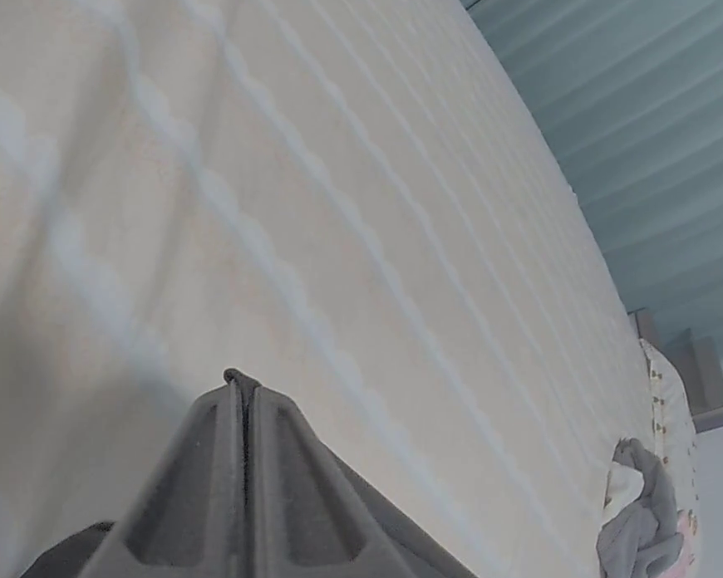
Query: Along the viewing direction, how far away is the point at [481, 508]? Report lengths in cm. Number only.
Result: 31.6
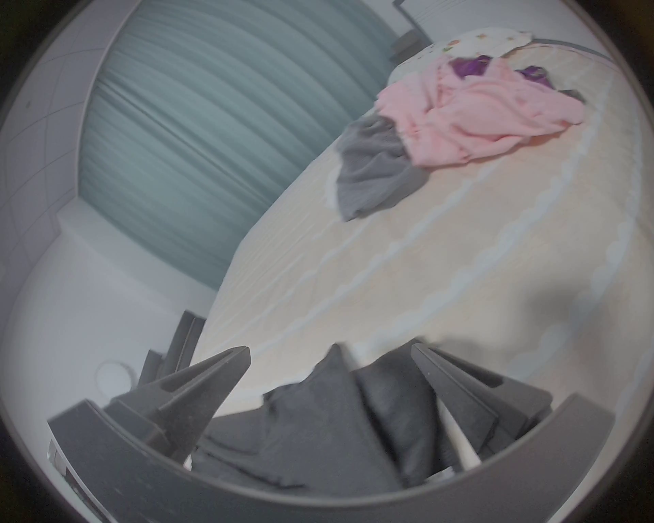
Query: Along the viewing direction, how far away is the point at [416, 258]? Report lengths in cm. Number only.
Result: 16.2
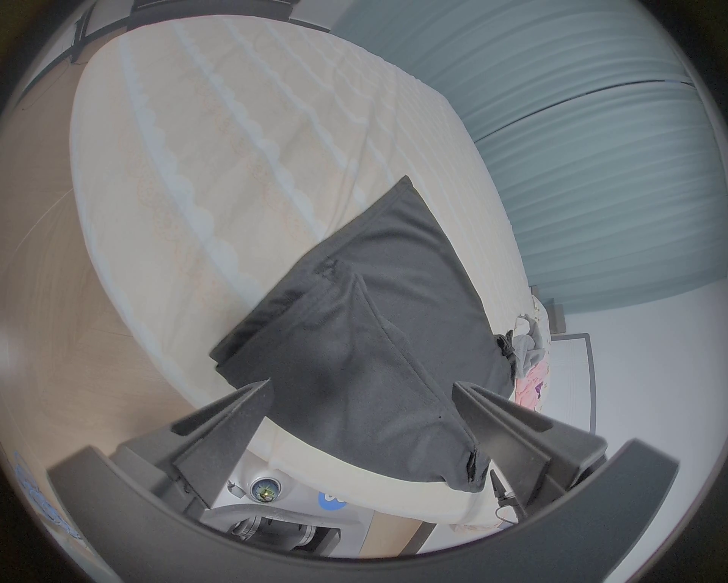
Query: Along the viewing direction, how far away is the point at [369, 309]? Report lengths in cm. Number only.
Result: 17.0
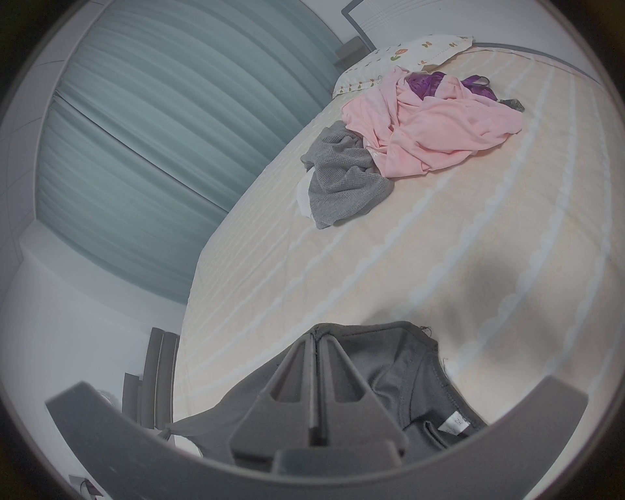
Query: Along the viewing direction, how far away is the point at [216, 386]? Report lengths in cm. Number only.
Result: 31.2
